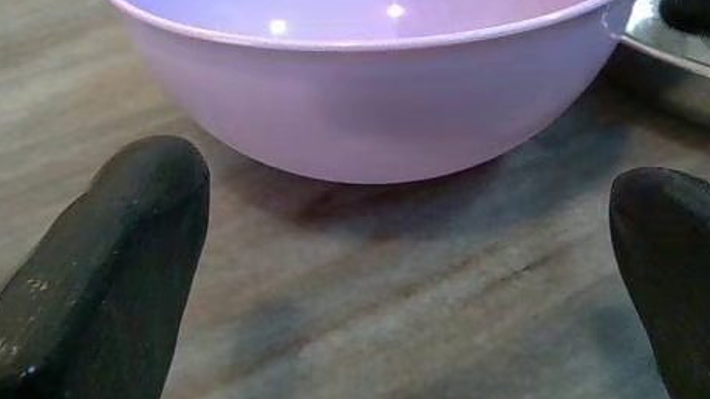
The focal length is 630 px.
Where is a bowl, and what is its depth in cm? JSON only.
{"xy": [387, 22], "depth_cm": 22.4}
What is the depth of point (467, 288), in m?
0.147
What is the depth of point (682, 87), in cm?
18.2
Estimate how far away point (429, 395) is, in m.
0.125
